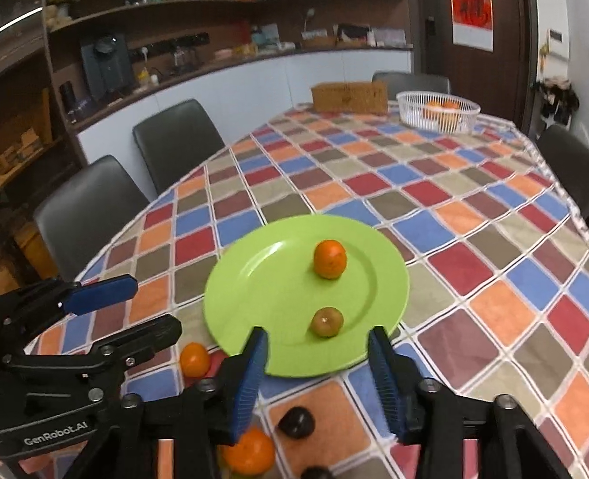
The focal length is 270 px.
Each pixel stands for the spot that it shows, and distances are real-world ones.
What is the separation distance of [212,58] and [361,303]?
6.221 feet

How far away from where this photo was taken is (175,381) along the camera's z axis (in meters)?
0.231

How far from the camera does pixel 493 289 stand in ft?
0.804

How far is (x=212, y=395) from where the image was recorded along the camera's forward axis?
0.240 feet

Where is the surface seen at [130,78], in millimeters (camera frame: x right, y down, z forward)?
(-884, -862, 1064)

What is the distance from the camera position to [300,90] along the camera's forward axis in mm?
1846

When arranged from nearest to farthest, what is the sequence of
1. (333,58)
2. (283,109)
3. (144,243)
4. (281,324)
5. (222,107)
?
(281,324) < (144,243) < (222,107) < (333,58) < (283,109)

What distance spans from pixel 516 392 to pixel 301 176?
0.477 m

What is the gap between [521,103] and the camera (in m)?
1.382

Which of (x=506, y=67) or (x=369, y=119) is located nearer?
(x=369, y=119)

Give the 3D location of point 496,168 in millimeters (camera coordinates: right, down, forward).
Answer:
(428, -163, 454)

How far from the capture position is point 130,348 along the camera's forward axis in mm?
105

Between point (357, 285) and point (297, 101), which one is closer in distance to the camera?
point (357, 285)

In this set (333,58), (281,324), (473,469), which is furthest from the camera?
(333,58)

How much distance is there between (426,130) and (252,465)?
799 millimetres

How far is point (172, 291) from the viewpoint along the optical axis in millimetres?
331

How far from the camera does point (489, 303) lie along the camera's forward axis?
23.3cm

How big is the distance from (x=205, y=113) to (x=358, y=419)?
1.256 metres

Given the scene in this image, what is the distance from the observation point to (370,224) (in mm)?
367

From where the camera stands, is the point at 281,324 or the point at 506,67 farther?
the point at 506,67

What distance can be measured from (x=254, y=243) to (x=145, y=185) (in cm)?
89.5

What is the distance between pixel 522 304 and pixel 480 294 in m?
0.057

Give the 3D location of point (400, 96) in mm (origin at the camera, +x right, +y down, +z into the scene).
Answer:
(315, -447, 712)
